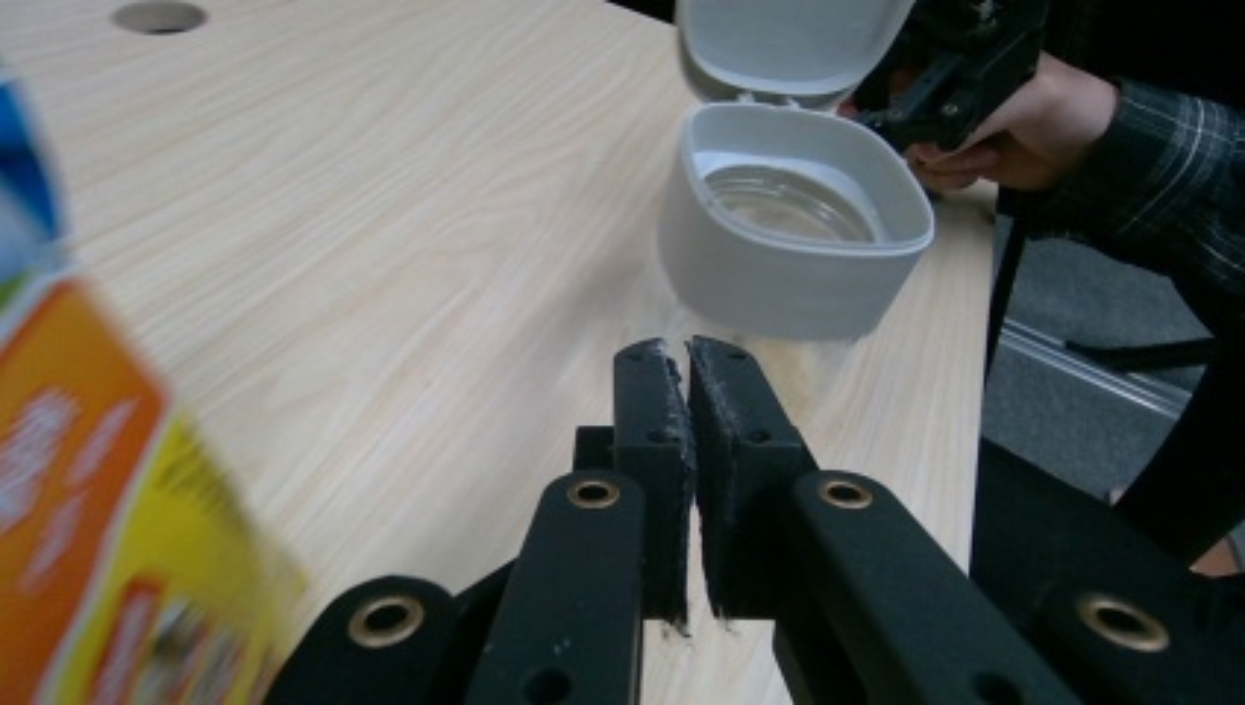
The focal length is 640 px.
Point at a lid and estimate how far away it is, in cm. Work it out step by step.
Location: (794, 51)
Edges: (685, 52), (882, 52)
Span in pixels = 882 − 685 = 197 px
Actual span ≈ 6.7 cm
Depth = focal length × actual span ÷ span in pixels = 640 × 6.7 ÷ 197 = 21.8 cm
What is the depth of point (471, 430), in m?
0.235
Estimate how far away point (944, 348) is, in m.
0.309
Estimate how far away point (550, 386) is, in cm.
25.5
